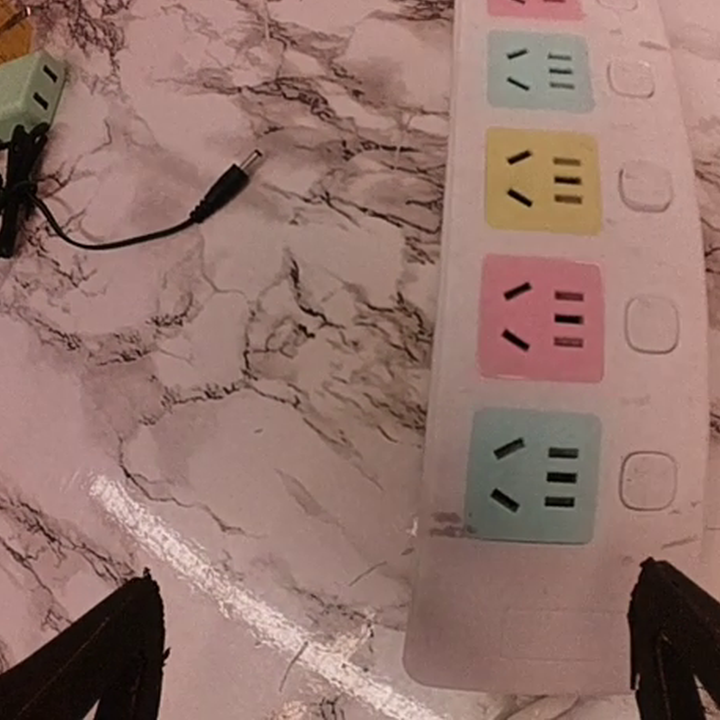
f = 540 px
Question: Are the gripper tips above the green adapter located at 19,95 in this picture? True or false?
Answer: False

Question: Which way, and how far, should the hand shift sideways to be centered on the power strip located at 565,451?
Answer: 4.5 cm to the right

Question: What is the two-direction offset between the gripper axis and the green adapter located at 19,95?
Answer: 17.9 cm to the left and 10.5 cm up

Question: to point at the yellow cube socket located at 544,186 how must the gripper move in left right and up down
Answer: 4.5 cm to the right and 6.2 cm up

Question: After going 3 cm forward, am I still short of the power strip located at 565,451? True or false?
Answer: True

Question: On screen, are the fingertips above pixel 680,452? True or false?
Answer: False

